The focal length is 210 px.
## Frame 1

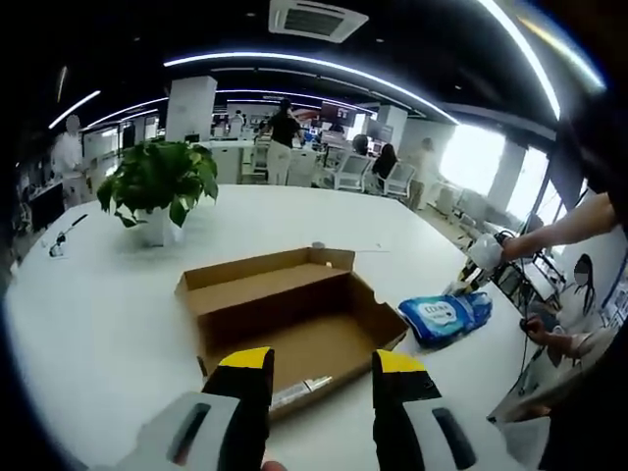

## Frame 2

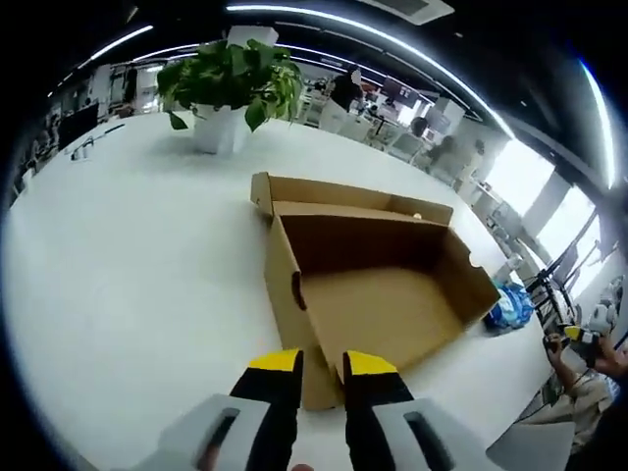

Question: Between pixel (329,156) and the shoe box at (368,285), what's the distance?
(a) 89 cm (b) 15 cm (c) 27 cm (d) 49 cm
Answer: d

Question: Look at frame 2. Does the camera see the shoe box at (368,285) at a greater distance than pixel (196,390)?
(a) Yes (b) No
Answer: a

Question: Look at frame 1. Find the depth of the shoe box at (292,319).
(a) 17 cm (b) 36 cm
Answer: b

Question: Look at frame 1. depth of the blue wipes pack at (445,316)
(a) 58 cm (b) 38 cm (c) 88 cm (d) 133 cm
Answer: b

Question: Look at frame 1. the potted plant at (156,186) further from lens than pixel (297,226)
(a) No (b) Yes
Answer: a

